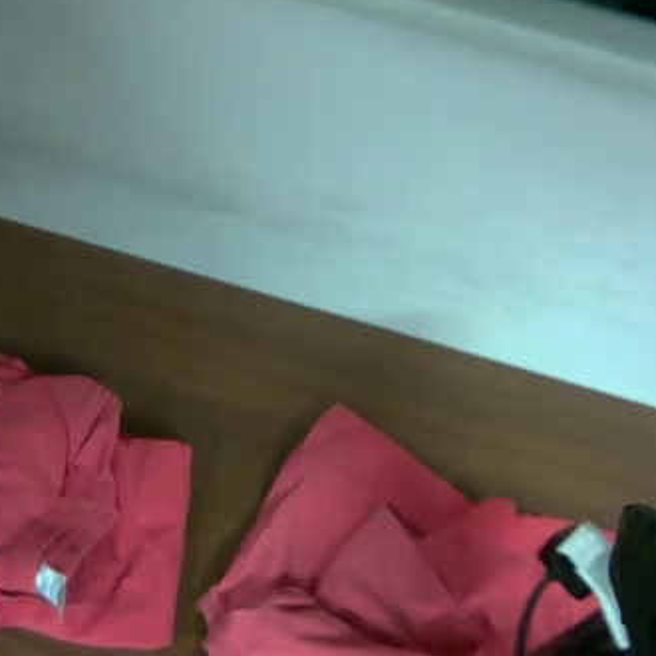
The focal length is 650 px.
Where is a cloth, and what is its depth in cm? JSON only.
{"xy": [72, 490], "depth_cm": 55.3}
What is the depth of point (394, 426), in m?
0.69
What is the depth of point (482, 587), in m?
0.60
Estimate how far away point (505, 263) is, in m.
0.65
